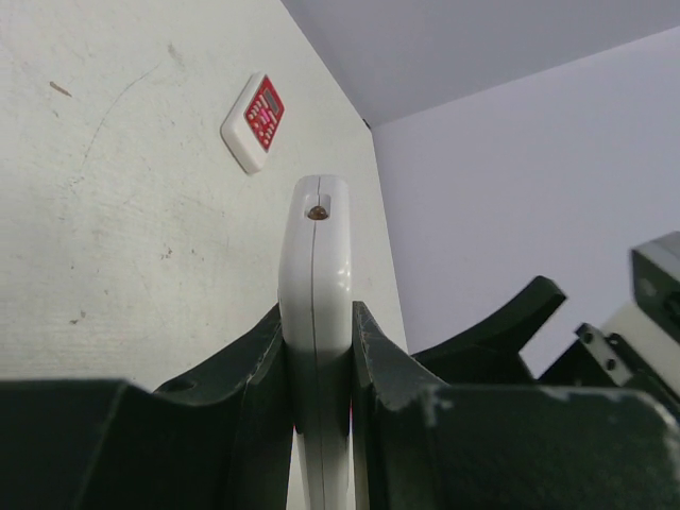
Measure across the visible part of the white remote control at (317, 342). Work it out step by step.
Physical size ≈ 1.6 cm
Edges: (286, 342), (351, 342)
Size in pixels = 351 - 286 = 65 px
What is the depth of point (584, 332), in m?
0.231
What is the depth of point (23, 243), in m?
0.196
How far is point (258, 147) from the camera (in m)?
0.399
